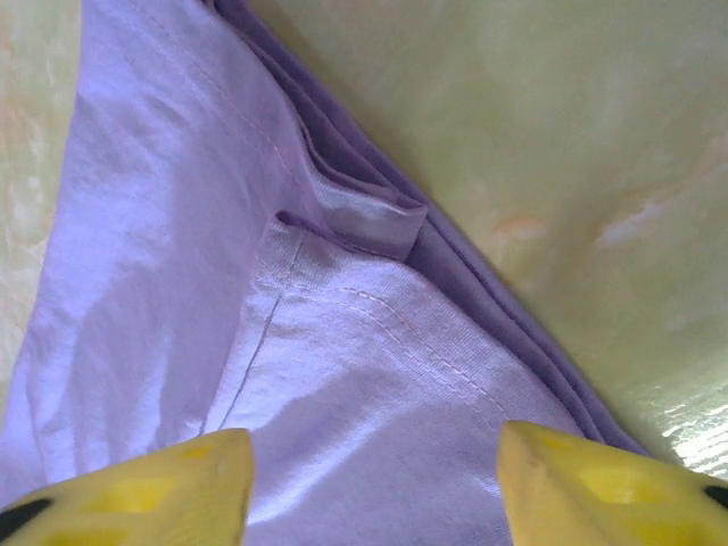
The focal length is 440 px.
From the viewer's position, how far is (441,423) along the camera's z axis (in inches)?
5.11

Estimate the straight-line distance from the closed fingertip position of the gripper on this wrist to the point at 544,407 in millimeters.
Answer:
47

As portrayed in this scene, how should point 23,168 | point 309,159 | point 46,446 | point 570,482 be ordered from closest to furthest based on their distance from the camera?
point 570,482 → point 309,159 → point 23,168 → point 46,446

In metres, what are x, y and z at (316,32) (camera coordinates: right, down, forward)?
(-0.013, -0.061, 0.111)

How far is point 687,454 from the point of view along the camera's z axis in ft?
0.33

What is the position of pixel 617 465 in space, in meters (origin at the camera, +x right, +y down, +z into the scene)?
(0.040, 0.031, 0.071)

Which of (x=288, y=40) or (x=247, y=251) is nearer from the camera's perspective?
(x=288, y=40)

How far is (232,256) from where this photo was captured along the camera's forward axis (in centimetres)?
15.1

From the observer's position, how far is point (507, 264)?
106mm

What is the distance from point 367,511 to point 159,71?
0.16 m

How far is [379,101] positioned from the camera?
108 mm

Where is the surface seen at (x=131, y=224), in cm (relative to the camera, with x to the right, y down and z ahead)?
(-9.2, -1.9, 17.2)

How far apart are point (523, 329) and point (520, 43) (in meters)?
0.06

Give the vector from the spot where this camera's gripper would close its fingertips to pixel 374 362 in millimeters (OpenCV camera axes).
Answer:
(1, -10, 42)

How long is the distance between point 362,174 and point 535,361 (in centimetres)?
6.4

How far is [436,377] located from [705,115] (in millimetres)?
85

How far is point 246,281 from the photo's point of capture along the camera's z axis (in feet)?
0.50

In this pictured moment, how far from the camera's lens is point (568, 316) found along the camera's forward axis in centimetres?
10.3

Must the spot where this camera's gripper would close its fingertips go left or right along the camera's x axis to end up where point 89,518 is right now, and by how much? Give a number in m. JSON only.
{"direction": "left", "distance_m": 0.040}

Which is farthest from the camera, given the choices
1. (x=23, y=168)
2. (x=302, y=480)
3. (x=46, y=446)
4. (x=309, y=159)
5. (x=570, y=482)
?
(x=46, y=446)

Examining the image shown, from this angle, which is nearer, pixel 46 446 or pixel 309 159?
pixel 309 159

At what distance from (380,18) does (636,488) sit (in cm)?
10.7

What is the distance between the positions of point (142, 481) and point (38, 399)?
0.802ft

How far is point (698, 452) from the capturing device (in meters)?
0.10

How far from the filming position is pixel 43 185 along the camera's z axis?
0.648 ft

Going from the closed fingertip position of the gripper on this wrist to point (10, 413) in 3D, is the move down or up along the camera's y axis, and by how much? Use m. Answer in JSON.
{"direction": "down", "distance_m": 0.052}
